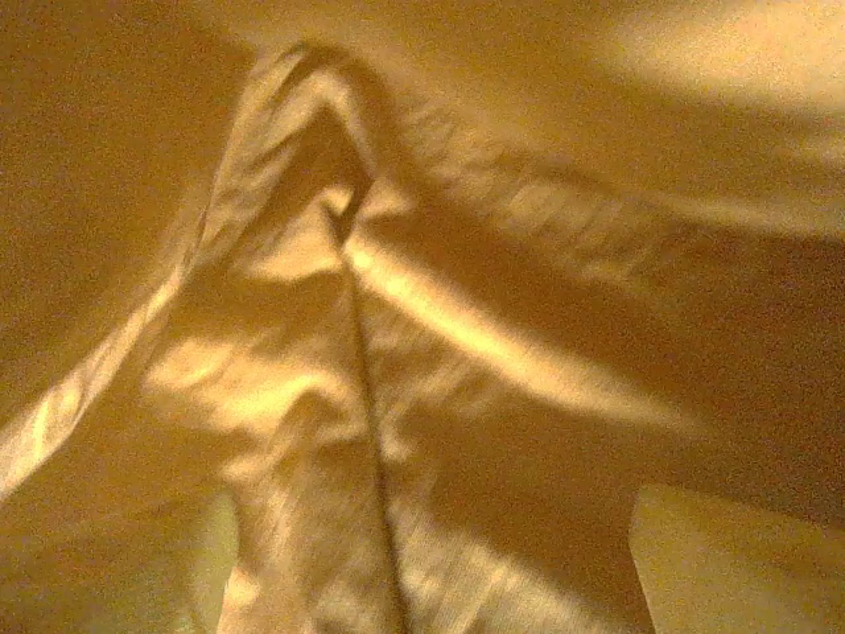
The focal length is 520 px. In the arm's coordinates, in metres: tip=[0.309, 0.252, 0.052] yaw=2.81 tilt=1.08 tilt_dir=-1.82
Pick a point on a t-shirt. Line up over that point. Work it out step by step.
T-shirt: at (396, 330)
Where the gripper would land: (456, 556)
Offset right in the picture ≈ -0.016 m
Offset up in the picture ≈ 0.065 m
Picture right, in the arm's axes = (cos(yaw), sin(yaw)) = (cos(2.81), sin(2.81)) = (-0.946, 0.326)
Picture up, in the arm's axes = (-sin(yaw), cos(yaw)) = (-0.326, -0.946)
Move = offset right × picture right + offset up × picture up = -0.016 × (-0.946, 0.326) + 0.065 × (-0.326, -0.946) = (-0.006, -0.067) m
Target = tip + move = (0.309, 0.252) + (-0.006, -0.067) = (0.303, 0.185) m
Distance to move = √((-0.006)² + (-0.067)²) = 0.067 m
Lined up before the move (within 0.02 m)? 0.067 ≥ 0.02, so no
